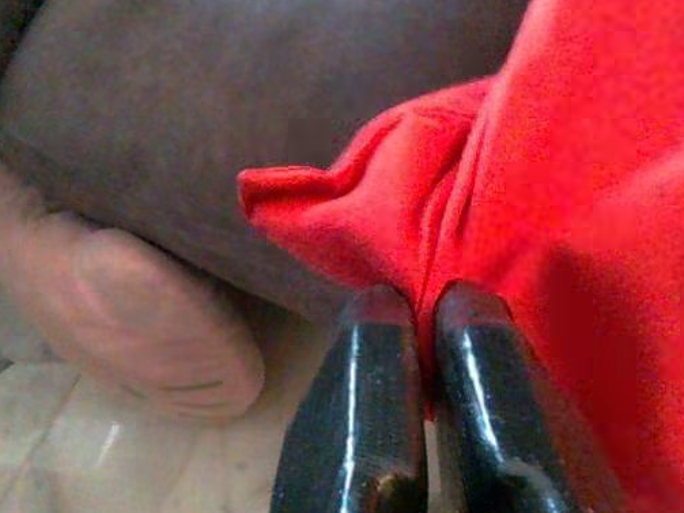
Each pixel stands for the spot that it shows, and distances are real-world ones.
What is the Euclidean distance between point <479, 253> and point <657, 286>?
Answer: approx. 3.1 cm
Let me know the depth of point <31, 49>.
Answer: approx. 47.3 cm
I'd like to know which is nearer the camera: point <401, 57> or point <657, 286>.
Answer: point <657, 286>
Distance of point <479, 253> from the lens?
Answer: approx. 9.6 cm
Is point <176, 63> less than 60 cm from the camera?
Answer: yes
